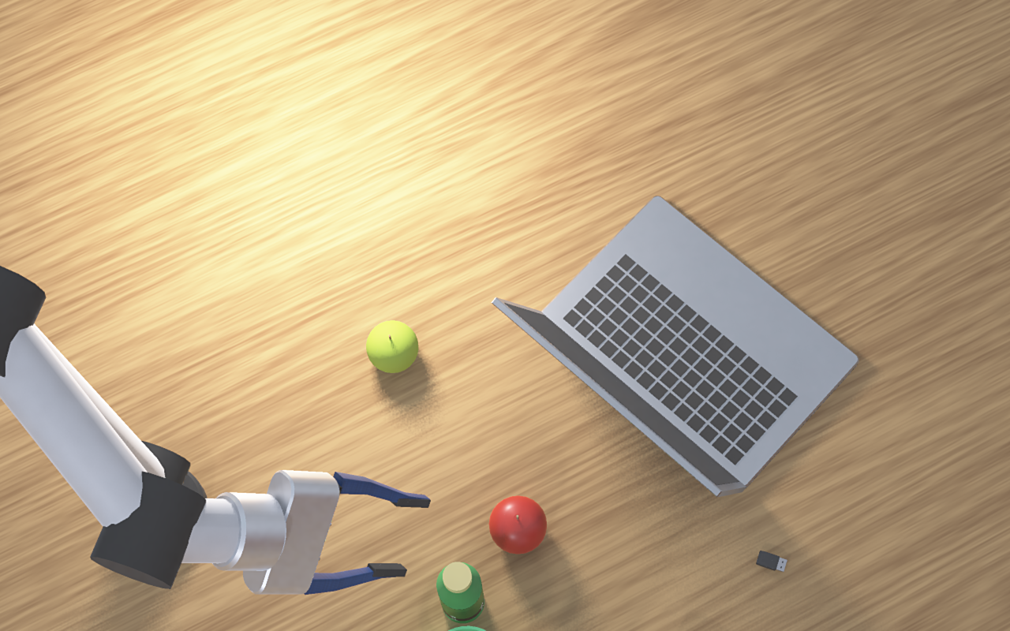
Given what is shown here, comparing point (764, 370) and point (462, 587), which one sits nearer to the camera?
point (462, 587)

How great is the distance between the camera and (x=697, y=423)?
6.207 feet

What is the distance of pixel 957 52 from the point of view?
2069 millimetres

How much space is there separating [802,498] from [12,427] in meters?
0.913

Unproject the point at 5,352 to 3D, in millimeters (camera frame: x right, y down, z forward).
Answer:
(-394, 30, 1307)

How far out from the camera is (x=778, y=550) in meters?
1.851

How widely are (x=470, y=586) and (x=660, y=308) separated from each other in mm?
424

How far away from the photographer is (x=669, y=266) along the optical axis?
1.962 meters

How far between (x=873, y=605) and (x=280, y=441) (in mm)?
692

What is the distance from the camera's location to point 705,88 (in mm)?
2059

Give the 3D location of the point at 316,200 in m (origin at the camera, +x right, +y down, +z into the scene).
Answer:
(-0.230, -0.140, 2.016)

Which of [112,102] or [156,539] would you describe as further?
[112,102]

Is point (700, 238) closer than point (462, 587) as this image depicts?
No

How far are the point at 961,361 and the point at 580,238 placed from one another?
1.536 feet

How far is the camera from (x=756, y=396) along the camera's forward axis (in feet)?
6.240

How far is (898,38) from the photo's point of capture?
6.819 ft

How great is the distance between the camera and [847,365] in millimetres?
1914

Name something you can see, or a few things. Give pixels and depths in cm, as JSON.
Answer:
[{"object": "bottle", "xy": [460, 592], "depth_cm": 171.5}, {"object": "plug", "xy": [771, 561], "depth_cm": 183.8}]
